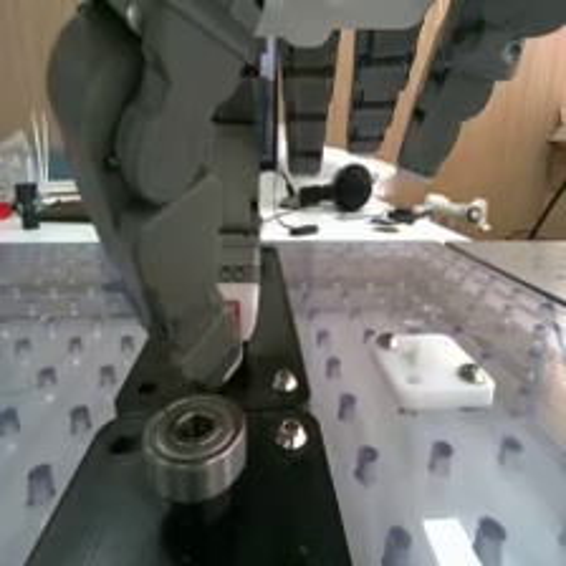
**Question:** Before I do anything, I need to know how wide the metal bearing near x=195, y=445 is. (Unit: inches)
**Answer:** 0.9

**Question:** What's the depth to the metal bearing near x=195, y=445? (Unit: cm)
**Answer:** 7.8

